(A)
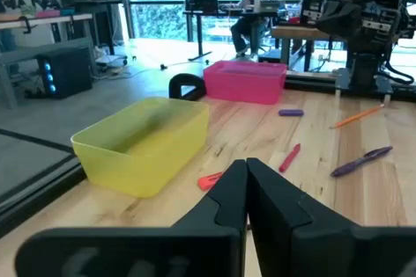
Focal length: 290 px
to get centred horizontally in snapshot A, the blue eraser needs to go left.
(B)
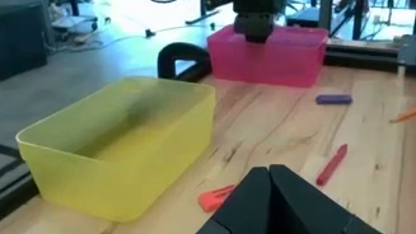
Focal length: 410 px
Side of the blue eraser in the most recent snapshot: right.
